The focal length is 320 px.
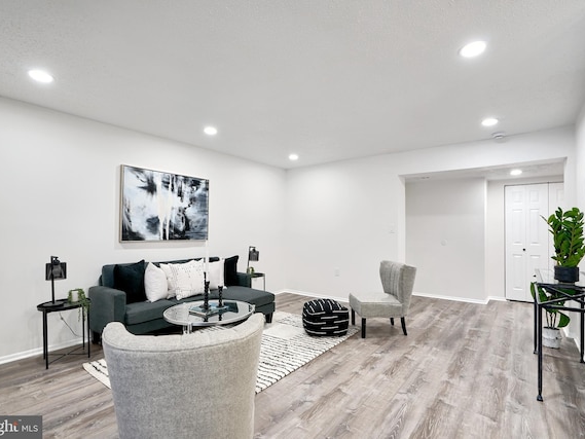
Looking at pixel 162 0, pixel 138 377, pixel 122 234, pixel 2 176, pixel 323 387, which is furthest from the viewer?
pixel 122 234

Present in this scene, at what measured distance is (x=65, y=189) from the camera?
11.3 feet

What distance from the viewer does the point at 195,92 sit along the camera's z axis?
9.49ft

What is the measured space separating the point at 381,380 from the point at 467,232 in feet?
12.7

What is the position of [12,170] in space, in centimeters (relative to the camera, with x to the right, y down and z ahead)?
(-265, -47, 311)

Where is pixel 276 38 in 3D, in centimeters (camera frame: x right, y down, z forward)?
(-10, -116, 206)

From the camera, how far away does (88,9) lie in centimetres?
183

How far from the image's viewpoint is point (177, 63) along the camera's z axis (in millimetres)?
2393

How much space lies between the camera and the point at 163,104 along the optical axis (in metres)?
3.18

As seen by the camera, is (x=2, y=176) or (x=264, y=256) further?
(x=264, y=256)

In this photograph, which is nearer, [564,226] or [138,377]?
[138,377]

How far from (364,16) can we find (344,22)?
0.38 feet

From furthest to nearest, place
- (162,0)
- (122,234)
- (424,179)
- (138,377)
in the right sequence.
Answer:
(424,179) > (122,234) > (162,0) > (138,377)

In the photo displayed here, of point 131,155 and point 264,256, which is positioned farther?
point 264,256

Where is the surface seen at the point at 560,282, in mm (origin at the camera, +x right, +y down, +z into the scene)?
(2183, 510, 2557)

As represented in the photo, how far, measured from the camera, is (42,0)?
1.77 m

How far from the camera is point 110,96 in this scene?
2.99 meters

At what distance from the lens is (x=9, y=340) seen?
10.1ft

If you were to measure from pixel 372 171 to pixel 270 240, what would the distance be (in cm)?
220

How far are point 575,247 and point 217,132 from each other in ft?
12.5

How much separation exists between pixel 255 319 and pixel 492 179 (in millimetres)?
5706

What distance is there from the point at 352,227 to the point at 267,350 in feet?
9.20

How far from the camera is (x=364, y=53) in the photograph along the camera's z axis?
222 centimetres
